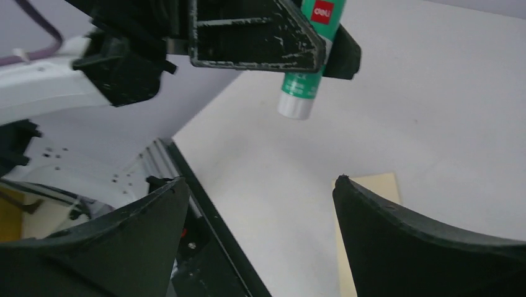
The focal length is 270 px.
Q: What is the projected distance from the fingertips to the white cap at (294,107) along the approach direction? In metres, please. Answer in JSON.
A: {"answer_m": 0.024}
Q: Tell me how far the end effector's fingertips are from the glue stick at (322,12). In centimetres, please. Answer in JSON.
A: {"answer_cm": 9.0}
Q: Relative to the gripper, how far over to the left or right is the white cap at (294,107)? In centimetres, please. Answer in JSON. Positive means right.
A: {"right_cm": 1.8}
